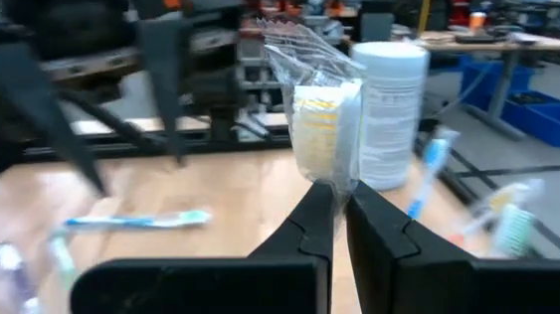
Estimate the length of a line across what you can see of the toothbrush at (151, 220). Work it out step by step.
True span ≈ 19.0 cm
Edge pixels: (64, 226), (211, 217)
Apparent span = √((211 − 64)² + (226 − 217)²) = 147 px
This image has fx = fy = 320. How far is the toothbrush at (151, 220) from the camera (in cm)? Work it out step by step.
Depth = focal length × true span ÷ apparent span = 320 × 19.0 ÷ 147 = 41.4 cm
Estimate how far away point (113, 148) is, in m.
0.574
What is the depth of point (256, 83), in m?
2.144
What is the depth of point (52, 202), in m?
0.463
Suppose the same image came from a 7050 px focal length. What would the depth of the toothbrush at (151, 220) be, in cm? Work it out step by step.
Depth = focal length × true span ÷ apparent span = 7050 × 19.0 ÷ 147 = 911.2 cm
